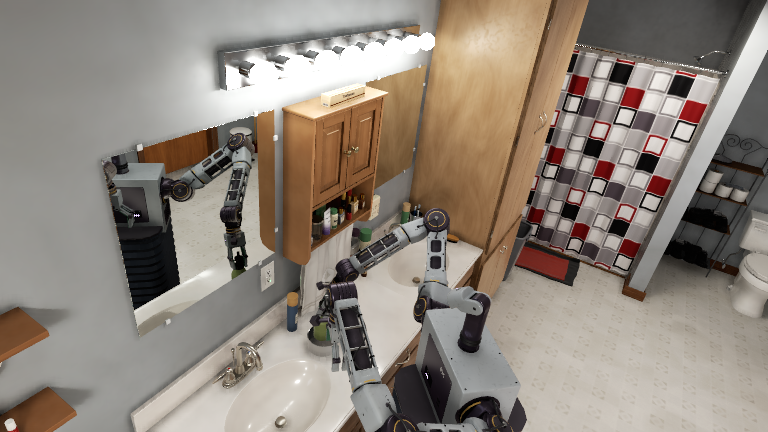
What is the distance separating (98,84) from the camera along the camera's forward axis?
1.070m

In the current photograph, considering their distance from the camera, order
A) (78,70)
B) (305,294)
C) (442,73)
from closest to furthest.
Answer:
(78,70), (305,294), (442,73)

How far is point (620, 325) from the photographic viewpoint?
3710 millimetres

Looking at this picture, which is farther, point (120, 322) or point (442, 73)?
point (442, 73)

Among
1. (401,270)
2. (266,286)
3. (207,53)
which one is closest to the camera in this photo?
(207,53)

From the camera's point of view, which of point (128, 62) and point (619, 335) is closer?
point (128, 62)

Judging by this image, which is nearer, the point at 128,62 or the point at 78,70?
the point at 78,70

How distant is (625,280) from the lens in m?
4.232

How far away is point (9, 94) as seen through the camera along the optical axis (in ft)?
3.047

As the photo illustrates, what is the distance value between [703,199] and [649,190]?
1.032 meters

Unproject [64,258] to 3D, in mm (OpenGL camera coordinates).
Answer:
(-794, -106, -1147)

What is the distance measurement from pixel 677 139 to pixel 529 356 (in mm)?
2070

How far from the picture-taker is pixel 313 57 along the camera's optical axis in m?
1.584

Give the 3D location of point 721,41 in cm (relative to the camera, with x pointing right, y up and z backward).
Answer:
(287.3, 148.6, -393.0)

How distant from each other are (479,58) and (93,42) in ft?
6.008

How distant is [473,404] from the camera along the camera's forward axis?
1301mm

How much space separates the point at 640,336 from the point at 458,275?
2.011 m

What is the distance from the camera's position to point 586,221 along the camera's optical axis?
4261 millimetres

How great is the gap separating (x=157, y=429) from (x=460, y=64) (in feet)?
7.001

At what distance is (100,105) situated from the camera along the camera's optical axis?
109.1 cm

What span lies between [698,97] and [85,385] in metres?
4.081

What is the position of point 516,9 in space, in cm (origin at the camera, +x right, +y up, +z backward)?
(63.5, 99.0, -221.3)

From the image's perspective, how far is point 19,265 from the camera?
106.1 cm
